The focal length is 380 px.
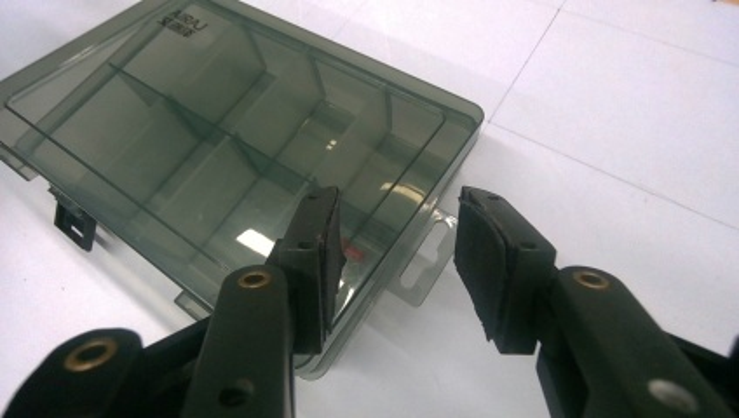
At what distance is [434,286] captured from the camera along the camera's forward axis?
18.6cm

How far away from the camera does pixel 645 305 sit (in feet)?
0.57

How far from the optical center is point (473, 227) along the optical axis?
9.6 centimetres

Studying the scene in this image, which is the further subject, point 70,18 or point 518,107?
point 70,18

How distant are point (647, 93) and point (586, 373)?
225 millimetres

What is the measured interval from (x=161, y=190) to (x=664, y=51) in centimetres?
31.2

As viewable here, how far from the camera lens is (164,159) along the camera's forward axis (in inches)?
8.48

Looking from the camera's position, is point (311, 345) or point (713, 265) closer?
point (311, 345)

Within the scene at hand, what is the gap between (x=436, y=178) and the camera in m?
0.16

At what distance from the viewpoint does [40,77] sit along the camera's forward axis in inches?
7.36

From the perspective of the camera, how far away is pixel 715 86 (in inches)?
8.43

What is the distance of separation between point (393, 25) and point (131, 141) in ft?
0.58

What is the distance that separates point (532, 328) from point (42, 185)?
0.28m

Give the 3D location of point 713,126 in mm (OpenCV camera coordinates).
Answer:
(188, -45, 205)

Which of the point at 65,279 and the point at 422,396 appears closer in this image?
the point at 422,396

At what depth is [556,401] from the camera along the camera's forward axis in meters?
0.07

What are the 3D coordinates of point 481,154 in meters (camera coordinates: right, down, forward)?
(0.063, -0.030, 0.212)

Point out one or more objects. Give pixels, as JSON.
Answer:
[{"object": "box", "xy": [216, 131]}]
